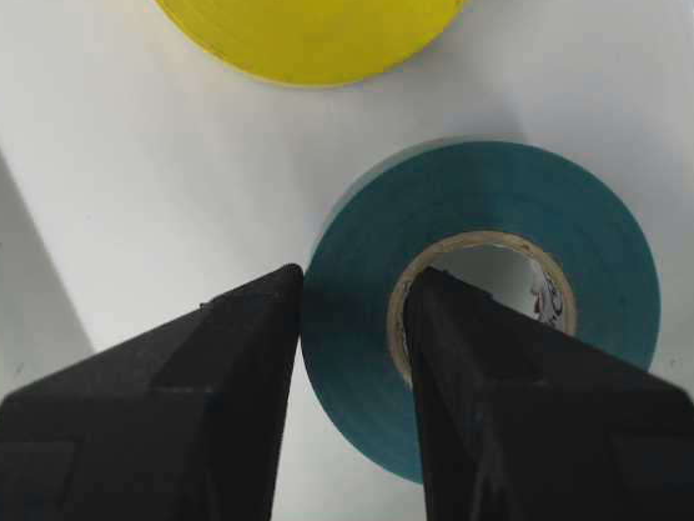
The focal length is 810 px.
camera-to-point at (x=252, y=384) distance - 4.6 in
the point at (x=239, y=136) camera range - 7.2 in
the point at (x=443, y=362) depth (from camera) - 4.8 in
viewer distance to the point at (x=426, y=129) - 7.3 in
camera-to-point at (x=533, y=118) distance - 7.4 in
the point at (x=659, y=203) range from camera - 7.6 in
